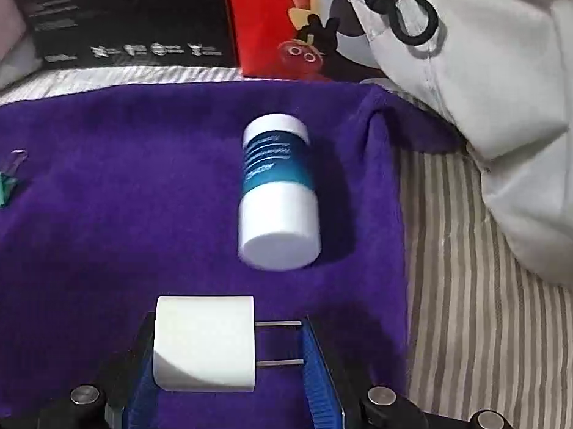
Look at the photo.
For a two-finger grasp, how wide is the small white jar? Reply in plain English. My estimate is 3.2 cm.
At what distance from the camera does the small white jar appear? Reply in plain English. Close to 15.8 cm.
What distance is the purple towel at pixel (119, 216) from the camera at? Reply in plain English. The purple towel at pixel (119, 216) sits about 21.1 cm away.
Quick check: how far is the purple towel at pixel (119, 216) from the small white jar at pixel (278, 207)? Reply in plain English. Estimated: 10.1 cm.
